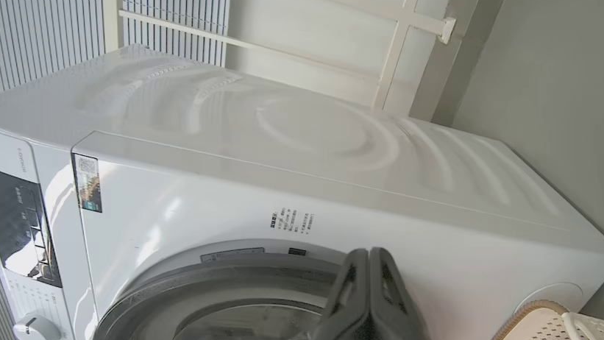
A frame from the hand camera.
Give me the depth of the white washing machine at x=300, y=156.
[A] 0.51 m
[B] 0.25 m
Answer: A
What's the depth of pixel x=212, y=155 in this frame?
[A] 0.47 m
[B] 0.85 m
Answer: A
Along the viewing direction, how far away is pixel x=163, y=71?
[A] 1.10 m
[B] 0.72 m
[C] 0.48 m
Answer: B
Let me know the depth of pixel x=173, y=12.
[A] 2.40 m
[B] 1.29 m
[C] 0.70 m
[D] 4.44 m
Answer: B
Which of pixel x=302, y=58 and pixel x=231, y=217 is the camera farther from?
[A] pixel x=231, y=217
[B] pixel x=302, y=58
Answer: B
How far away from the viewer does pixel x=586, y=257 sit?
[A] 0.43 m
[B] 0.13 m
[C] 0.19 m
[D] 0.29 m
Answer: A
